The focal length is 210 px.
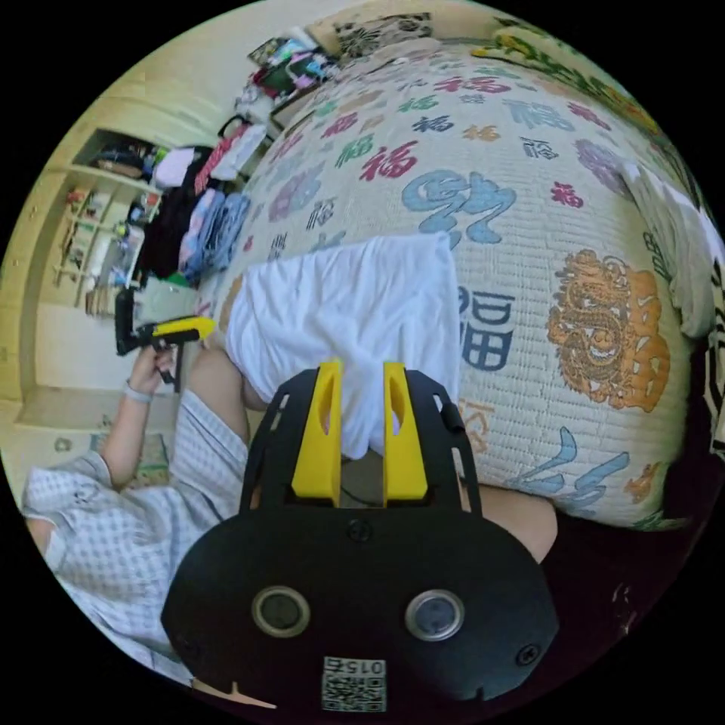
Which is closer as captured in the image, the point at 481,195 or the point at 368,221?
the point at 481,195

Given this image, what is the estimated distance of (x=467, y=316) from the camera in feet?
0.651

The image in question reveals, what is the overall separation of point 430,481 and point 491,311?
0.189 metres

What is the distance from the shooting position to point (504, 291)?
0.178 m

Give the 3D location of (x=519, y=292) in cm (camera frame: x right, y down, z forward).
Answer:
(16.0, -7.3, 17.0)

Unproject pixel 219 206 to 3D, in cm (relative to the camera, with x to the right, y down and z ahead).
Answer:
(-42.8, -48.0, 44.7)

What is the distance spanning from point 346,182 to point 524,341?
38.8cm

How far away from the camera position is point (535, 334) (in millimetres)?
160

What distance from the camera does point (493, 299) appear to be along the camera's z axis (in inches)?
7.24

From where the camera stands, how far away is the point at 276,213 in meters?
0.415

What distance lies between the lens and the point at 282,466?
0.211 ft

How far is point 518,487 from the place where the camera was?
0.506 ft

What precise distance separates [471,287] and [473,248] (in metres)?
0.049

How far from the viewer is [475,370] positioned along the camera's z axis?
0.619 ft

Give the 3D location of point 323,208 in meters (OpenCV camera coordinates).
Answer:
(-0.068, -0.290, 0.326)

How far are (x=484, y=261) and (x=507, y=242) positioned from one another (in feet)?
0.127

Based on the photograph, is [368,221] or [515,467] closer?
[515,467]

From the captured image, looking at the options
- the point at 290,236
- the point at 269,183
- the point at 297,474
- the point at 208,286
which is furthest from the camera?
the point at 208,286

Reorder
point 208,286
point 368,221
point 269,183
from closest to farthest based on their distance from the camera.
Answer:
point 368,221 → point 269,183 → point 208,286

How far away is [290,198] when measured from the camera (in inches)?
15.44

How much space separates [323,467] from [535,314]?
0.223 metres

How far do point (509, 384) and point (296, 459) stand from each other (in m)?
0.193

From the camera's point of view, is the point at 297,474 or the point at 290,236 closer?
the point at 297,474
